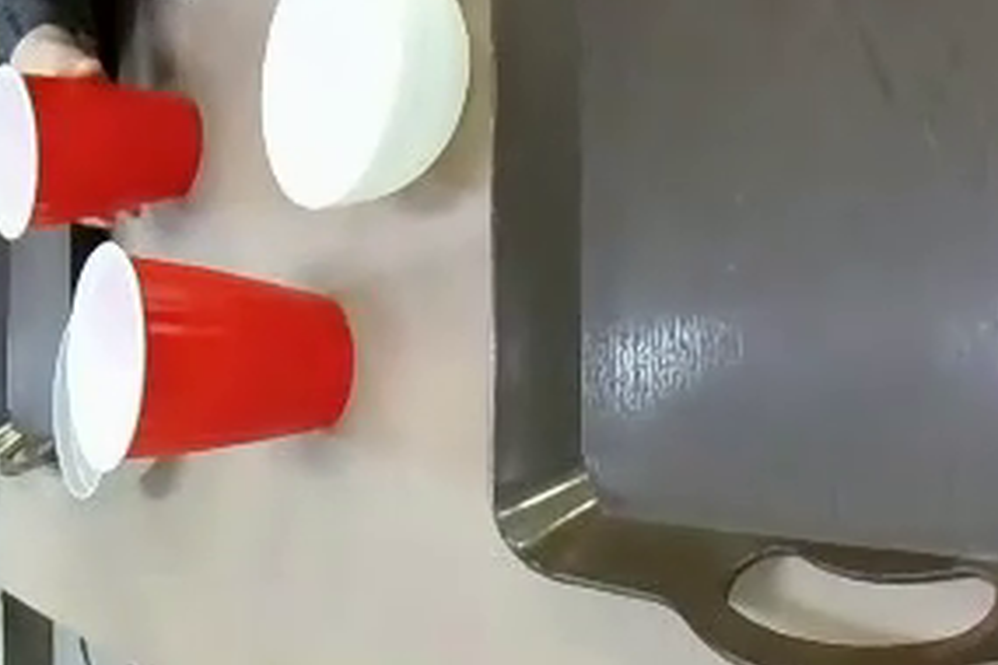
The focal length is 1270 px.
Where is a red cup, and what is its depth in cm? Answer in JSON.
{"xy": [71, 145], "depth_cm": 67.9}
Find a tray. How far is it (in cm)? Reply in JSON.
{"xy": [933, 152], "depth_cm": 30.3}
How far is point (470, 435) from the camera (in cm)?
49.3
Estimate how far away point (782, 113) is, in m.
0.35
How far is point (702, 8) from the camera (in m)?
0.38
